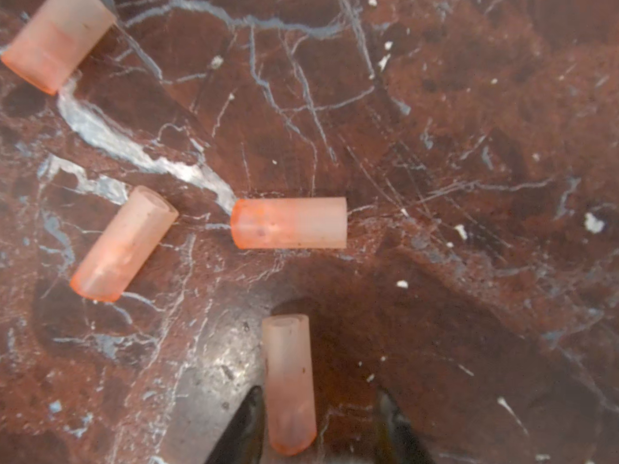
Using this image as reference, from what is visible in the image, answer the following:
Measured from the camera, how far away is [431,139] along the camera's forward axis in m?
0.101

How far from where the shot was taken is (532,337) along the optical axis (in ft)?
0.321

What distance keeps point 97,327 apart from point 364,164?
11.1 centimetres

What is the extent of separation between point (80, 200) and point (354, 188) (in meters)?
0.101

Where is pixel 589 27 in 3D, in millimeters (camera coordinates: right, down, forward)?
(93, -64, 97)

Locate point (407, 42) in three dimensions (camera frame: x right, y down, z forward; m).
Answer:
(0.034, -0.062, 0.102)

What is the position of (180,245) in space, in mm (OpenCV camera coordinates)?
(-46, 5, 108)

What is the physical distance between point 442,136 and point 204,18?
0.308ft

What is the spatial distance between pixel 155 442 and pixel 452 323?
11.1cm

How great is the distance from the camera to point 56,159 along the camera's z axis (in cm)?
11.2

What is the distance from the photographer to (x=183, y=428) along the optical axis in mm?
107

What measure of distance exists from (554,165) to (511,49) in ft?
0.129

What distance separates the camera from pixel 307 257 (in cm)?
10.4

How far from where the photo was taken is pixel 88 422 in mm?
110

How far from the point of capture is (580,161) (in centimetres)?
9.7

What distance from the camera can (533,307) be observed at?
0.098 metres

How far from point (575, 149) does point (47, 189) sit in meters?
0.187

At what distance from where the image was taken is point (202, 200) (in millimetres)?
108
